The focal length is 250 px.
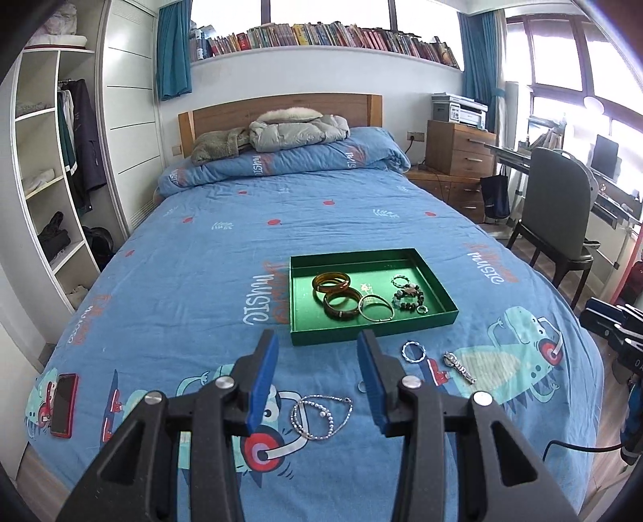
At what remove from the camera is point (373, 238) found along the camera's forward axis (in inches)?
26.92

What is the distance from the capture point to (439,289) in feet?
1.494

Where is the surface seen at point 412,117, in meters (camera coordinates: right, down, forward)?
(0.791, -1.297, 1.682)

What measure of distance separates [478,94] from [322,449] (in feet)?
8.463

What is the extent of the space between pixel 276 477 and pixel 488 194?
2078mm

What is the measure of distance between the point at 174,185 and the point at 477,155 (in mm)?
2199

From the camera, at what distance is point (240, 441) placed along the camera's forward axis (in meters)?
0.265

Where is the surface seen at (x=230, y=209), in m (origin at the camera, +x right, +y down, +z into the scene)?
(-0.354, -0.245, 0.925)

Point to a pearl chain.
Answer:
[320,416]

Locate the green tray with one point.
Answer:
(363, 323)

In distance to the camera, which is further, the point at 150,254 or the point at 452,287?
the point at 150,254

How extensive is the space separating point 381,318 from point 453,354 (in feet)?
0.486

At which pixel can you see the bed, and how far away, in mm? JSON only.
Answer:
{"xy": [225, 257], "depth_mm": 621}

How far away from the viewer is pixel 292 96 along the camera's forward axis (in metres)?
1.476

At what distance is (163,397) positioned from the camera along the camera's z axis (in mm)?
64

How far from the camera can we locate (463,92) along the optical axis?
152.1 cm

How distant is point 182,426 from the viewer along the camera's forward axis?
62mm

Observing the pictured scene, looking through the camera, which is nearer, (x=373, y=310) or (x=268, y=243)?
(x=373, y=310)

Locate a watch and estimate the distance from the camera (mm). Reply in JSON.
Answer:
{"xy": [459, 368], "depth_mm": 333}

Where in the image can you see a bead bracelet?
(409, 299)

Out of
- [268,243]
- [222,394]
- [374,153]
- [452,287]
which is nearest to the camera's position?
[222,394]

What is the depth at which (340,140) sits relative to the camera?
136.4 centimetres

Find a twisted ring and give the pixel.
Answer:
(414, 352)
